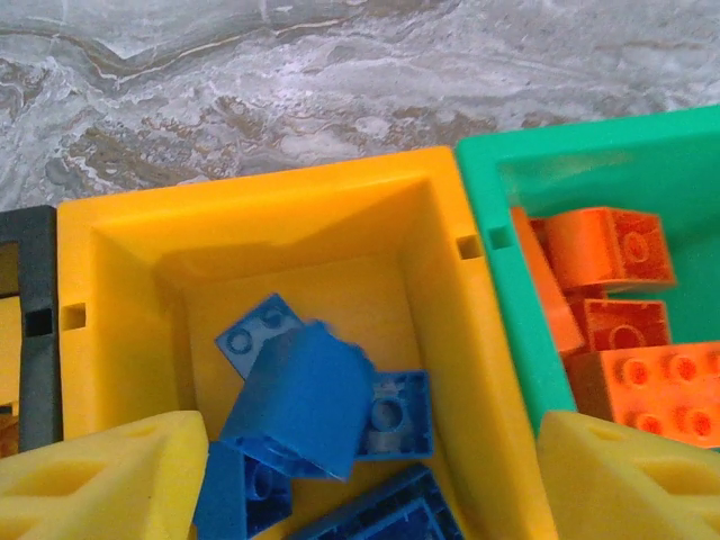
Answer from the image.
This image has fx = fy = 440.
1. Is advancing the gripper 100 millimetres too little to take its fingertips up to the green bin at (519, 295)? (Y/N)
N
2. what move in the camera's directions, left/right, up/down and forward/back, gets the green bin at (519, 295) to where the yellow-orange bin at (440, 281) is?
19 millimetres left, 3 millimetres up, 19 millimetres forward
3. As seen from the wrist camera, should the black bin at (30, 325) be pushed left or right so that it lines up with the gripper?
right
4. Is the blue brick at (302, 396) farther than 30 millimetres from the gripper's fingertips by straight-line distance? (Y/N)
Y
